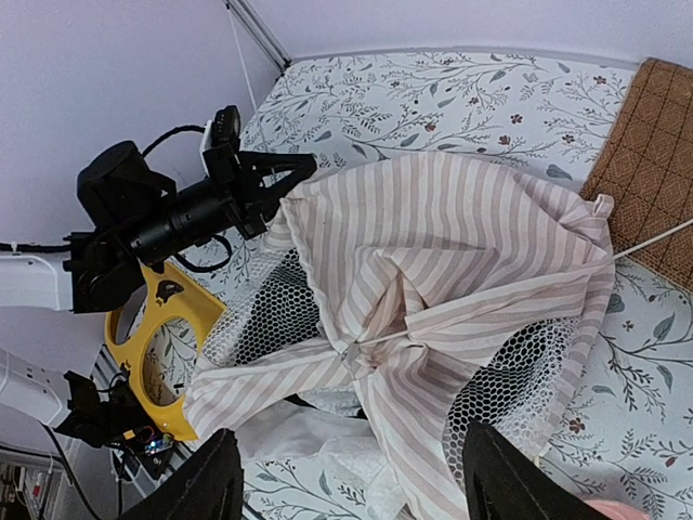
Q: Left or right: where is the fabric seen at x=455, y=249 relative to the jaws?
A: Right
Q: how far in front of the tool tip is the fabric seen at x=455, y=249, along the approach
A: About 247 millimetres
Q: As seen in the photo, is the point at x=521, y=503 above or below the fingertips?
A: Below
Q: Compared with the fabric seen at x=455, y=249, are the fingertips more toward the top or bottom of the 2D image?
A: Bottom
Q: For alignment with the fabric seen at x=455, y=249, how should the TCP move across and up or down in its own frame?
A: Right: 101 millimetres, then down: 50 millimetres
